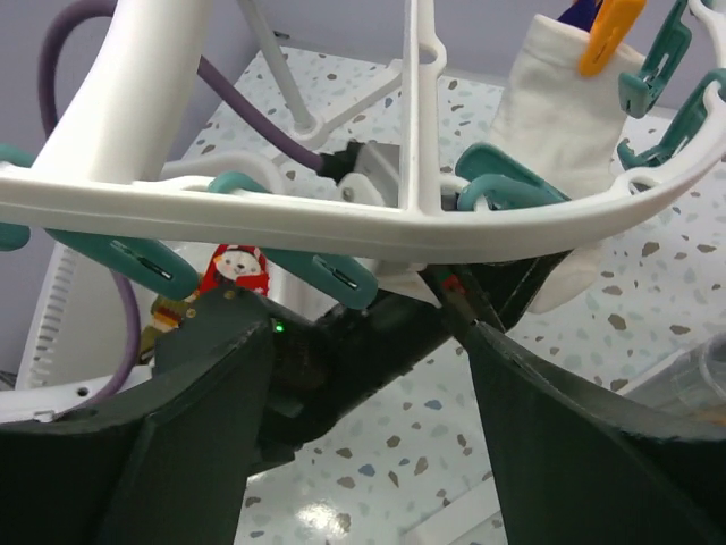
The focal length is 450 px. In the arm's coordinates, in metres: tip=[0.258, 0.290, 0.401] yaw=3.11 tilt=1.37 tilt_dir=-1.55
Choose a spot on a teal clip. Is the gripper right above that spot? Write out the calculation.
Teal clip: at (338, 277)
Where the gripper would land: (452, 457)
Error right in the picture ≈ -0.015 m
Error up in the picture ≈ 0.029 m
Picture right, in the arm's axes = (cos(yaw), sin(yaw)) = (cos(3.11), sin(3.11)) = (-1.000, 0.032)
Picture up, in the arm's axes = (-sin(yaw), cos(yaw)) = (-0.032, -1.000)
Move = error right × picture right + error up × picture up = -0.015 × (-1.000, 0.032) + 0.029 × (-0.032, -1.000) = (0.014, -0.029) m
Goal = tip + move = (0.258, 0.290) + (0.014, -0.029) = (0.272, 0.261) m
Distance to move = √(0.014² + (-0.029)²) = 0.032 m
Lined up (within 0.02 m)? 0.032 ≥ 0.02, so no
